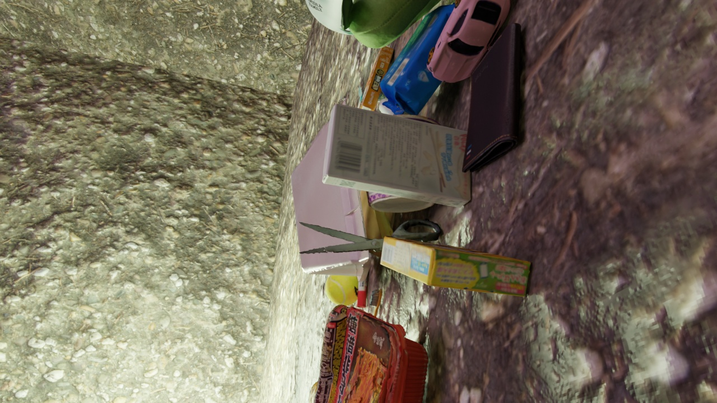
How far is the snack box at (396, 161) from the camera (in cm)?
54.8
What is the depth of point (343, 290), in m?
0.877
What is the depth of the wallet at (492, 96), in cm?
51.3
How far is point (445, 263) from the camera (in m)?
0.452
